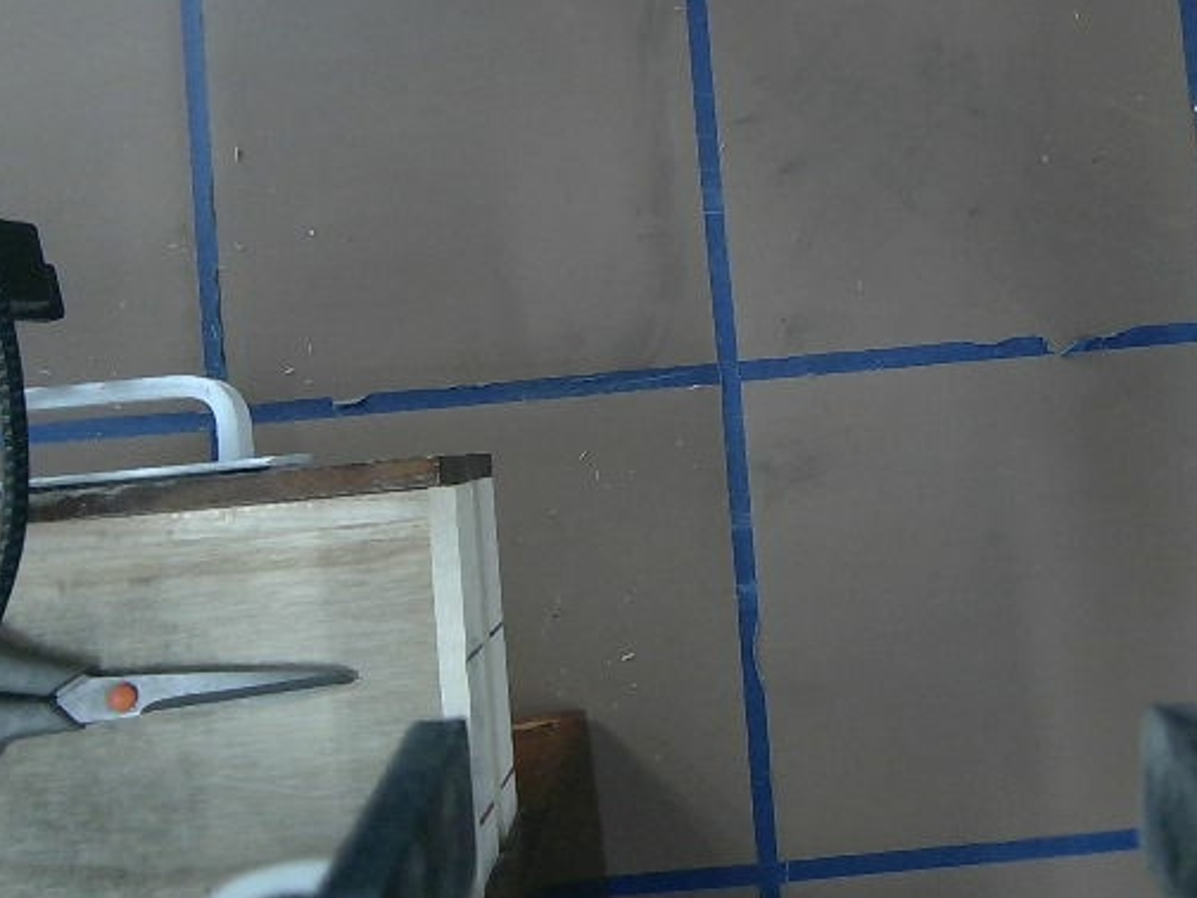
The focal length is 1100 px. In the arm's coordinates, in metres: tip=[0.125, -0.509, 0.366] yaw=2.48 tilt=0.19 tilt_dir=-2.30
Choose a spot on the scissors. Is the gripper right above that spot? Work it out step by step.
Scissors: pixel (24, 694)
Where the gripper would land: (741, 526)
Gap right in the image: about -0.258 m
Gap up in the image: about -0.044 m
Image right, in the arm's axes = (cos(yaw), sin(yaw)) = (cos(2.48), sin(2.48)) = (-0.789, 0.614)
Image up, in the arm's axes = (-sin(yaw), cos(yaw)) = (-0.614, -0.789)
Move = gap right * image right + gap up * image up = -0.258 * (-0.789, 0.614) + (-0.044) * (-0.614, -0.789) = (0.231, -0.124) m
Goal = tip + move = (0.125, -0.509) + (0.231, -0.124) = (0.356, -0.633) m
Distance to move = sqrt(0.231^2 + (-0.124)^2) = 0.262 m
Lined up (within 0.02 m)? 0.262 >= 0.02, so no
